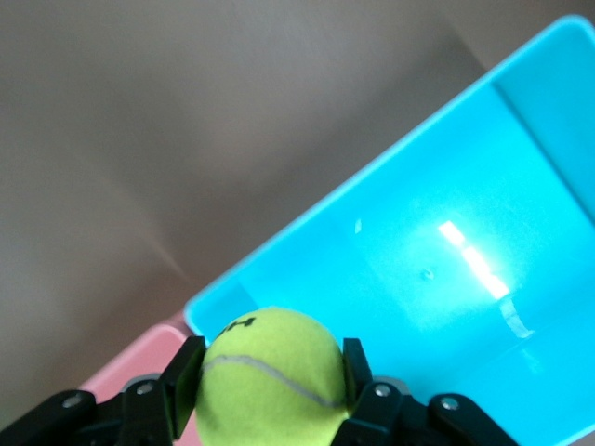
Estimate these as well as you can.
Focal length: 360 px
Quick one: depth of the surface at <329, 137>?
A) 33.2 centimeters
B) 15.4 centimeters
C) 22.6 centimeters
A
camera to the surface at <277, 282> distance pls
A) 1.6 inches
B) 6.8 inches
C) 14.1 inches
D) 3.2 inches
C
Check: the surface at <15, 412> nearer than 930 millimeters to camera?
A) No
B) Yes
B
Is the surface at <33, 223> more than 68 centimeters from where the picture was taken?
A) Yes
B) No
B
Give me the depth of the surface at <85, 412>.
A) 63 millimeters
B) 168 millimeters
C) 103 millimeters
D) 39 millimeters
C
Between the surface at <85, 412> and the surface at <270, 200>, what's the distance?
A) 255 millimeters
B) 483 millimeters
A
